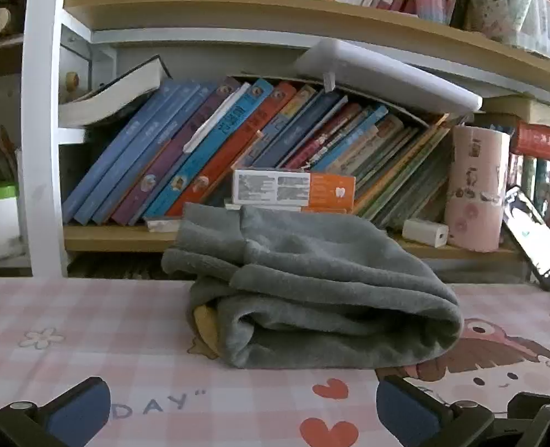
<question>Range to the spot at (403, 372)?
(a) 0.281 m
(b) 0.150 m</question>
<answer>a</answer>
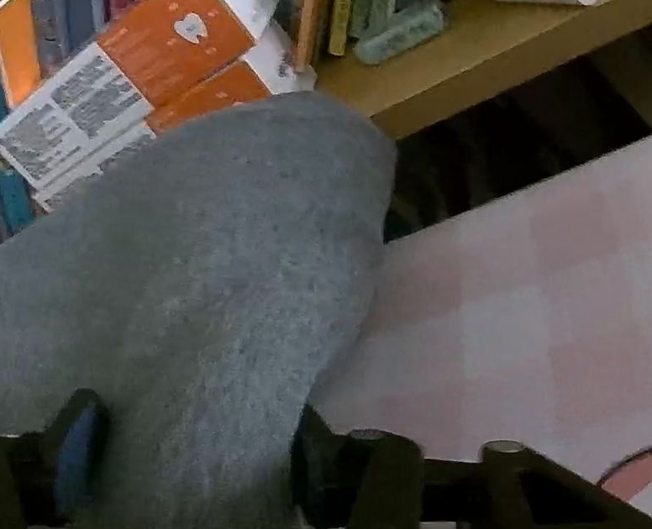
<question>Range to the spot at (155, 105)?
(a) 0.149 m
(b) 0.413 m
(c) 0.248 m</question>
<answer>c</answer>
